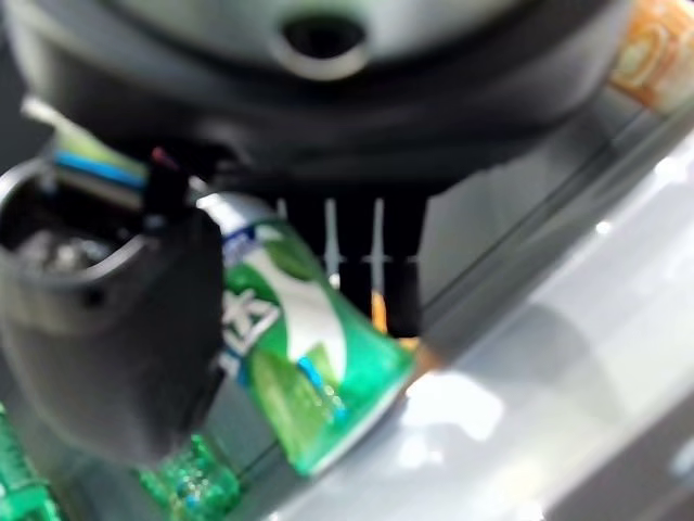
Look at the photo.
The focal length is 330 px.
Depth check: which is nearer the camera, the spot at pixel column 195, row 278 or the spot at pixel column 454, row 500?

It's the spot at pixel column 195, row 278.

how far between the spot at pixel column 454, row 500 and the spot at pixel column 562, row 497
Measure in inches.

1.5 in

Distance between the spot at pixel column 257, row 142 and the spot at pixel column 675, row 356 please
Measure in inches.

Around 5.7 in, point to point.

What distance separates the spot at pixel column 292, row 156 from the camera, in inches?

It's roughly 2.6 in from the lens.

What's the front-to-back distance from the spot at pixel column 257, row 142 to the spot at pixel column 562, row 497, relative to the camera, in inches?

Around 2.1 in, I think.

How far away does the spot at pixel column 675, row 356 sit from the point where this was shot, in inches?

The camera is 4.3 in from the spot at pixel column 675, row 356.

